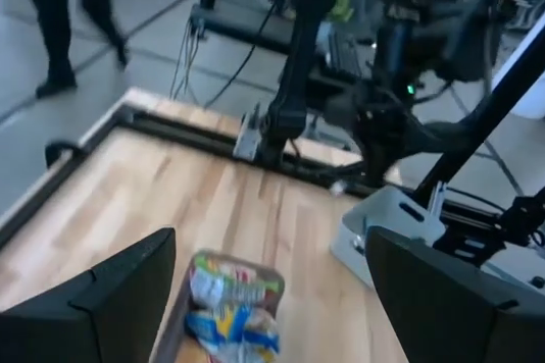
<question>Find the distance between the food packet at (235,330) and the camera. (Unit: cm)</question>
<answer>38.4 centimetres</answer>
<question>side-to-side offset of the food packet at (235,330) from fingertips
(Unit: cm)</question>
<answer>left 1.9 centimetres</answer>
